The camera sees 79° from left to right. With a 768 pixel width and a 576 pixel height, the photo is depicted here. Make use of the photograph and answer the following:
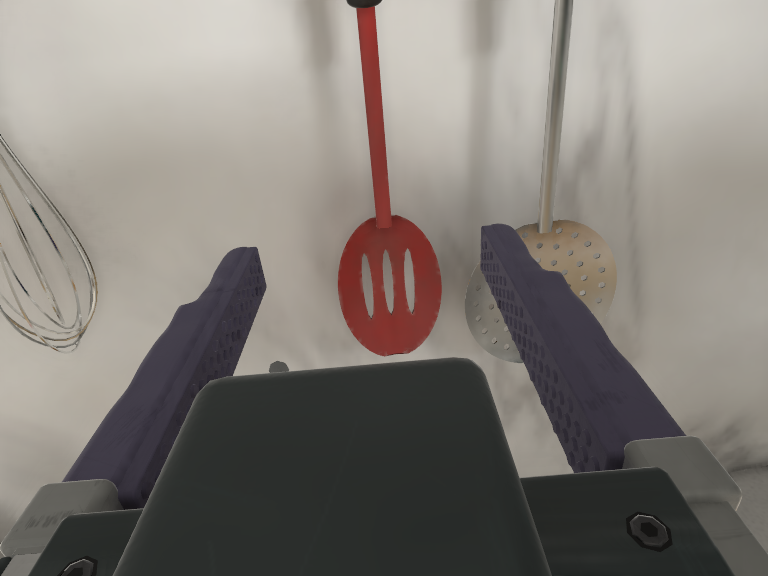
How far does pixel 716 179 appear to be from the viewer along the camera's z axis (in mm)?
370

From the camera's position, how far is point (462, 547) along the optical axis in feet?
0.106

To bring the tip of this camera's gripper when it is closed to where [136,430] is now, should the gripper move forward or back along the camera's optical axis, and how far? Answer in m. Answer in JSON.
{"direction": "back", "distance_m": 0.079}

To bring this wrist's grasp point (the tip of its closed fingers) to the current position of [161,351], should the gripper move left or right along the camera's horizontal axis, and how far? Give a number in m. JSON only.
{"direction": "left", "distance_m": 0.048}

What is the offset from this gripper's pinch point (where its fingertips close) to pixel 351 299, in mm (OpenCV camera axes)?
(-16, 19, 136)

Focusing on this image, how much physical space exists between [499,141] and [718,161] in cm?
18.0

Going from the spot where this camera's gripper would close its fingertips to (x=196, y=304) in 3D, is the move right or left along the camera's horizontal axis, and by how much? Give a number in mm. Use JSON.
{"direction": "left", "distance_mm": 47}

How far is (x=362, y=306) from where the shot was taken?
0.310m

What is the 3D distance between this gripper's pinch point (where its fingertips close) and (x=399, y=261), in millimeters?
135

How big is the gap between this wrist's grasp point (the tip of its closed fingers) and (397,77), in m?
0.183

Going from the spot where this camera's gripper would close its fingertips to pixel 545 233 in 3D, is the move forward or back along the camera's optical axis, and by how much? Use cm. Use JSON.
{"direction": "forward", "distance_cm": 13.1}

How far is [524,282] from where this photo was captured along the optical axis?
12.7 centimetres

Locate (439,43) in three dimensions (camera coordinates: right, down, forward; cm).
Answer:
(3.5, -15.4, 29.6)

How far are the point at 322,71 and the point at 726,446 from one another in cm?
58.4

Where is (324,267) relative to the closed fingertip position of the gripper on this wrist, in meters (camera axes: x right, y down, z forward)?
(-0.041, -0.005, 0.189)

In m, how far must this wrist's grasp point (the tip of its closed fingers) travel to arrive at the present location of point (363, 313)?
0.147

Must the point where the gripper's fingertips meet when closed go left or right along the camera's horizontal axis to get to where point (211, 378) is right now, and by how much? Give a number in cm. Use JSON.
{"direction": "left", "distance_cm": 3.7}

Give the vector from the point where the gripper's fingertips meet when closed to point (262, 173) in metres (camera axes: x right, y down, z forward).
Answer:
(-0.078, -0.067, 0.150)

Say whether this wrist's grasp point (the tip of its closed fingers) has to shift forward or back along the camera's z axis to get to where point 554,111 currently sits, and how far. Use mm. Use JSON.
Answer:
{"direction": "forward", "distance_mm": 89}

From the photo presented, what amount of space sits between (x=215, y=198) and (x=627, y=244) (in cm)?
32.4
